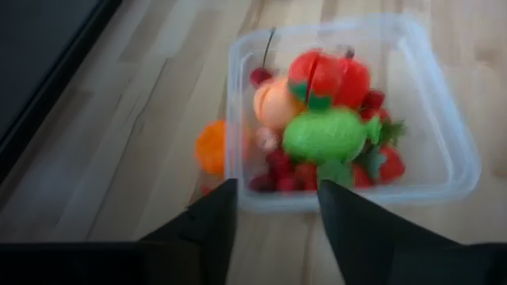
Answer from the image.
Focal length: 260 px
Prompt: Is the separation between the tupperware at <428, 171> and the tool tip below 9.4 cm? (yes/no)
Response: No

